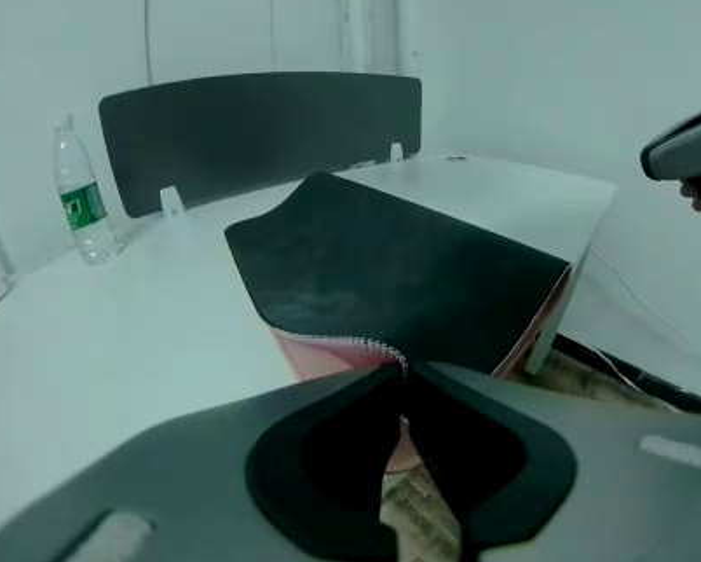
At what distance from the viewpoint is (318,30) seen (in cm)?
52.1

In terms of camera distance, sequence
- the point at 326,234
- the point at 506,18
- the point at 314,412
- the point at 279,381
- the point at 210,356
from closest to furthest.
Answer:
the point at 314,412 < the point at 279,381 < the point at 210,356 < the point at 326,234 < the point at 506,18

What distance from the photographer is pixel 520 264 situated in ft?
0.576

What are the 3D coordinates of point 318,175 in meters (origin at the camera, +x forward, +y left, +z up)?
(0.424, 0.058, 0.176)

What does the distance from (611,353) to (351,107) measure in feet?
4.006

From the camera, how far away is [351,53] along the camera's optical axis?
533 millimetres

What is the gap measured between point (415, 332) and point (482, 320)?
0.047 m

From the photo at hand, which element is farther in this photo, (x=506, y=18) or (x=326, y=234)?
(x=506, y=18)

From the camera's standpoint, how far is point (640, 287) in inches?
21.17

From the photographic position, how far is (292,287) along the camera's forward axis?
0.247 meters

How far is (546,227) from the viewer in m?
0.308

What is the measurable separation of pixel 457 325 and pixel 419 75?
0.829 m

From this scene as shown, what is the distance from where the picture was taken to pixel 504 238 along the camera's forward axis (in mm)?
196

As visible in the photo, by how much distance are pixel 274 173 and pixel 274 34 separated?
0.368 m

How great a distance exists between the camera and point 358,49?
52.6cm

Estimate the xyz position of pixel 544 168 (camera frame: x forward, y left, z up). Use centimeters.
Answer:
(59.8, -57.0, 32.5)

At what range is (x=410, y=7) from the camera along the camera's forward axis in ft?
1.709

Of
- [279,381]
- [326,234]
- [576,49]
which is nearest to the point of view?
[279,381]

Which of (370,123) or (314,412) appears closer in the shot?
(314,412)

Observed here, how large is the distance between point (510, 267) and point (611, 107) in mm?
776

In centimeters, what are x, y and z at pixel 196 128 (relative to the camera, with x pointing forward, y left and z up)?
(43.0, 30.7, 27.8)

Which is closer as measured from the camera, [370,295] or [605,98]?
[370,295]

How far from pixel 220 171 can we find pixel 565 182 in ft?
2.652
